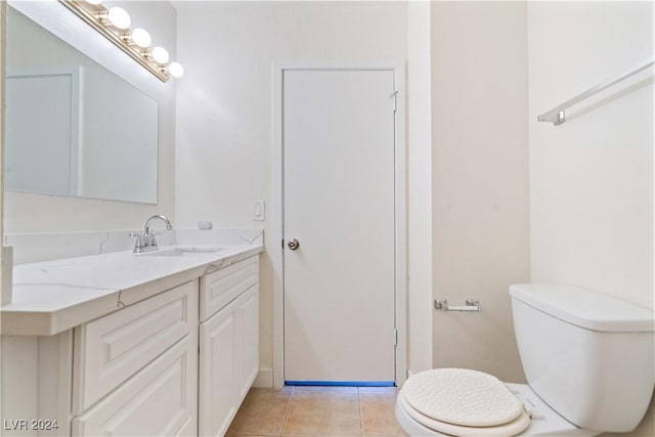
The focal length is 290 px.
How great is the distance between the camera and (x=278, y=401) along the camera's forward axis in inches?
65.9

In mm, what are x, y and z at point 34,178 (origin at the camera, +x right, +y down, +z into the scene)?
(-1025, -140, 1025)

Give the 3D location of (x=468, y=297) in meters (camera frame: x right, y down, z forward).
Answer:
(0.63, 0.36, 1.32)

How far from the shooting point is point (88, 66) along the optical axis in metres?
1.26

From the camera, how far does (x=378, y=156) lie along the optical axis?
5.99ft

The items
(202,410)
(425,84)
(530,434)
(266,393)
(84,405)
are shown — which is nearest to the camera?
(84,405)

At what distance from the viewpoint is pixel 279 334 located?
181 centimetres

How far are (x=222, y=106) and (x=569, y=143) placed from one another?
181 cm

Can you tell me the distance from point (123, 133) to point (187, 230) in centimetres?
65

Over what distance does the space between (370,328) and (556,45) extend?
1.64m

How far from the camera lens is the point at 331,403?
1652 mm

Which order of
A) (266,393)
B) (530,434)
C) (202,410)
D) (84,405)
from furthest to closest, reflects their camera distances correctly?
(266,393) > (202,410) > (530,434) > (84,405)

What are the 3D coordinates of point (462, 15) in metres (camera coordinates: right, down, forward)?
(0.61, -0.92, 1.33)

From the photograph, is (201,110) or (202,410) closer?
(202,410)

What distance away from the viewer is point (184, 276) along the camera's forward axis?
3.00ft

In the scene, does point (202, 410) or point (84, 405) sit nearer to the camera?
point (84, 405)

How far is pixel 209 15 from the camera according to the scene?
1879 millimetres

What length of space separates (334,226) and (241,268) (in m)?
0.62

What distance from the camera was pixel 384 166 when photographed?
1822 millimetres

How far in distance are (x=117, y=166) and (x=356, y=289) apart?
4.73 ft

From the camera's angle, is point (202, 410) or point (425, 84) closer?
point (202, 410)

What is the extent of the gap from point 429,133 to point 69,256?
1609mm

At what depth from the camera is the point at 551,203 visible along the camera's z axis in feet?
3.94
